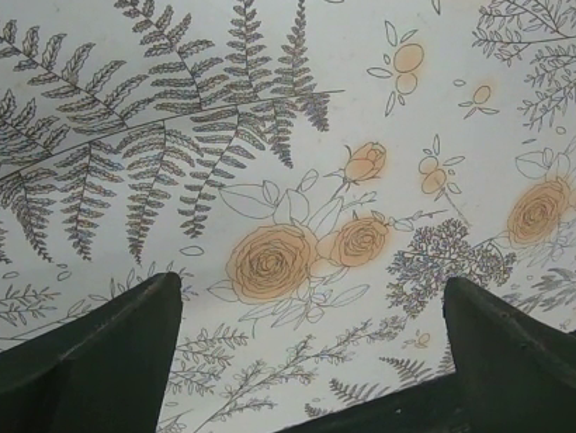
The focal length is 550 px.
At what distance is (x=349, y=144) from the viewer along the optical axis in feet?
0.708

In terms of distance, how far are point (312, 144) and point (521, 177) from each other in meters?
0.117

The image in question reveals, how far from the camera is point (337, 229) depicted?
0.775 feet

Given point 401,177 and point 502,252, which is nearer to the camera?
point 401,177

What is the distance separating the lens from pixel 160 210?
201 millimetres

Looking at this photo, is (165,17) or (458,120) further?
(458,120)

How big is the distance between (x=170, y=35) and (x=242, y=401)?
178 millimetres

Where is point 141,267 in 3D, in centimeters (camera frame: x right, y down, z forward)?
(-5.5, 1.9, 21.0)

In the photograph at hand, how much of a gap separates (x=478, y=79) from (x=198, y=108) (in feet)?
0.379

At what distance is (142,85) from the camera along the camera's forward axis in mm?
176

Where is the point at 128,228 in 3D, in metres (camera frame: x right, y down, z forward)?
(-0.057, 0.004, 0.200)

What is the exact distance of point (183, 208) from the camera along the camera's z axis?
204 millimetres

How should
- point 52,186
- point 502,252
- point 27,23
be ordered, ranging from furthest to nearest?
point 502,252 → point 52,186 → point 27,23

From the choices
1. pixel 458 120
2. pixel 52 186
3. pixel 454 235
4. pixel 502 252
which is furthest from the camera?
pixel 502 252

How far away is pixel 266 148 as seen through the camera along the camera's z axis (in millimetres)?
204

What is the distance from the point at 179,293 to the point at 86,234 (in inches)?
2.37

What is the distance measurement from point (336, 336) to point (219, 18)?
16.3 centimetres

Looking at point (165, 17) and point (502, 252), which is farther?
point (502, 252)

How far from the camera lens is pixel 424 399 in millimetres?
335

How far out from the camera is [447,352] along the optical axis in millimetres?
316

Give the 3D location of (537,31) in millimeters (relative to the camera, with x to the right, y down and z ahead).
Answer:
(102, -76, 221)

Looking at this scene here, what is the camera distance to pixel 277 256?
0.761 feet

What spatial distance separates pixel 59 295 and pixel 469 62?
0.592 feet
